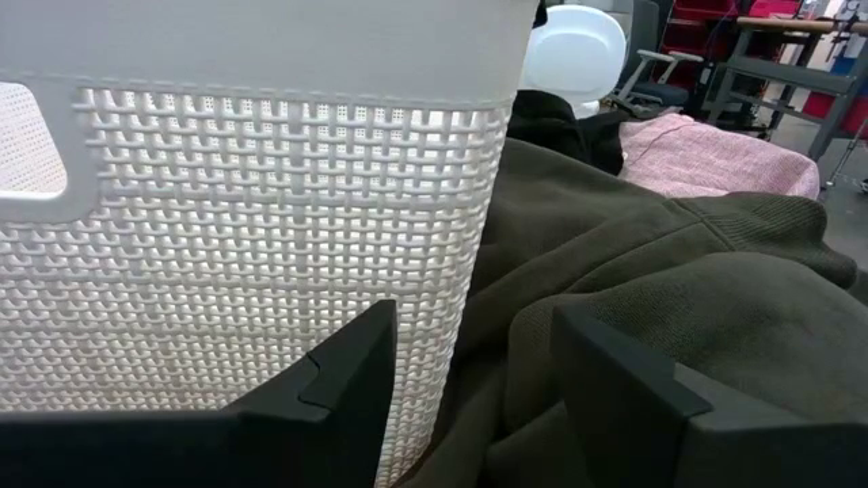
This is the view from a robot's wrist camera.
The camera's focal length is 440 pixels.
How much left-right adjustment before the fingers are lined up with the pink cloth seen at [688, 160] in inches? -> 8.9 in right.
In gripper-forward terms, how far away is the pink cloth from the tips in inches? -> 12.5 in.
